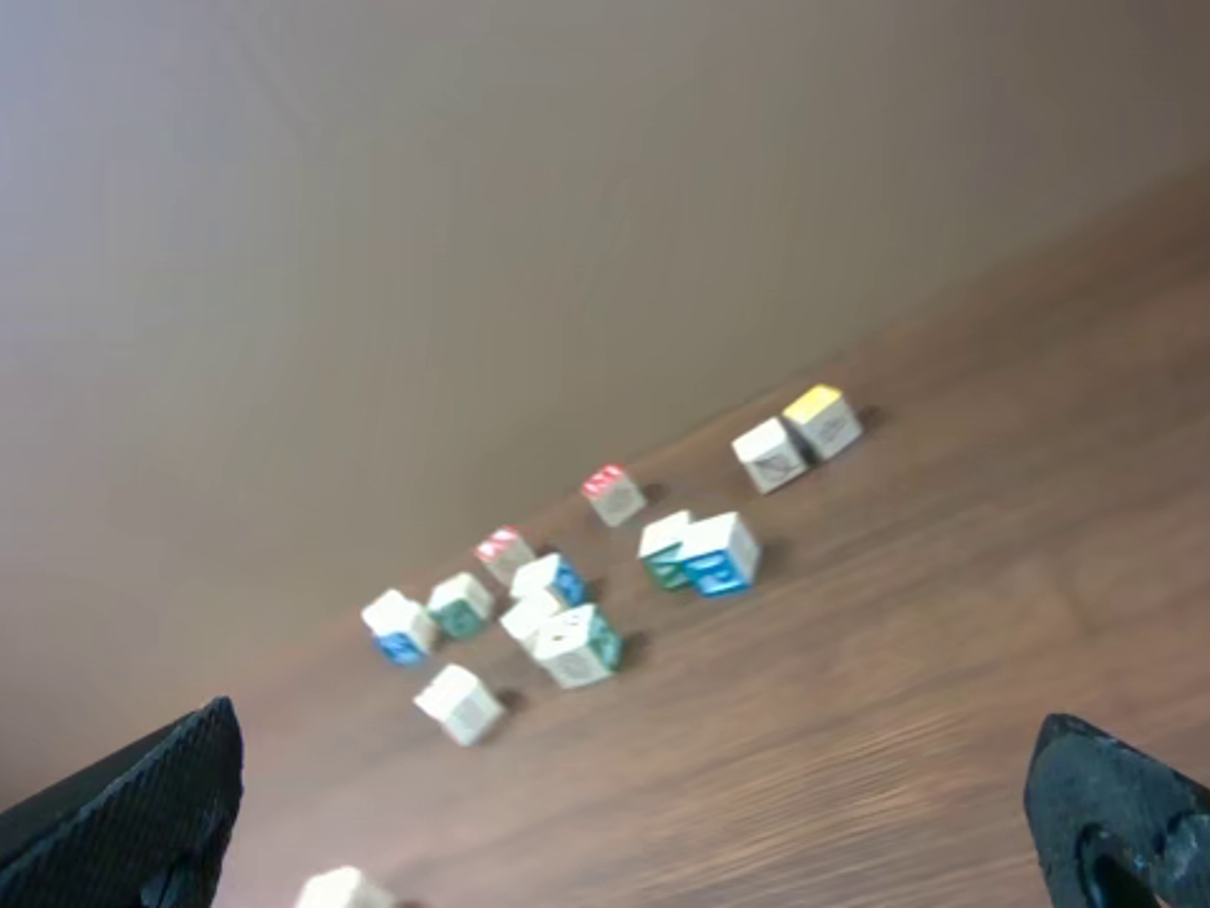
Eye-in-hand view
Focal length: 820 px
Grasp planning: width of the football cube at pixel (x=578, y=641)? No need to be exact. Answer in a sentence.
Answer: For the football cube at pixel (x=578, y=641), the width is 0.04 m.
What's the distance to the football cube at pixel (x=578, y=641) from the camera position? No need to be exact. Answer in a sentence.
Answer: As far as I can tell, the football cube at pixel (x=578, y=641) is 0.43 m from the camera.
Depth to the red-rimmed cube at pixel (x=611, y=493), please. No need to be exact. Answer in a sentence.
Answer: From where the picture was taken, the red-rimmed cube at pixel (x=611, y=493) is about 0.57 m away.
